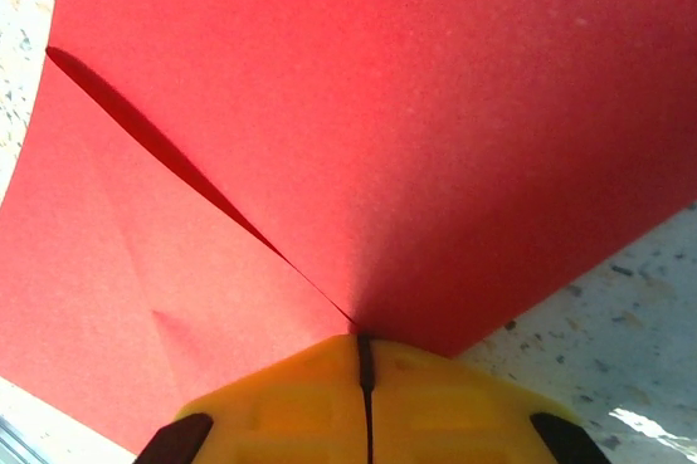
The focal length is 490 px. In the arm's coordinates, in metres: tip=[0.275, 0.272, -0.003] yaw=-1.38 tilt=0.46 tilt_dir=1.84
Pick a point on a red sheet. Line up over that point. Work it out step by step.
Red sheet: pixel (444, 83)
Spot straight below the gripper: (371, 360)
Error right in the image ≈ 0.011 m
Error up in the image ≈ 0.057 m
Image right, in the arm's axes = (cos(yaw), sin(yaw)) = (cos(-1.38), sin(-1.38)) = (0.190, -0.982)
Image up, in the arm's axes = (-sin(yaw), cos(yaw)) = (0.982, 0.190)
Move = error right × image right + error up × image up = 0.011 × (0.190, -0.982) + 0.057 × (0.982, 0.190) = (0.058, 0.000) m
Target = tip + move = (0.275, 0.272) + (0.058, 0.000) = (0.333, 0.272) m
Distance to move = √(0.058² + 0.000²) = 0.058 m
Lined up before the move (within 0.02 m)? 0.058 ≥ 0.02, so no
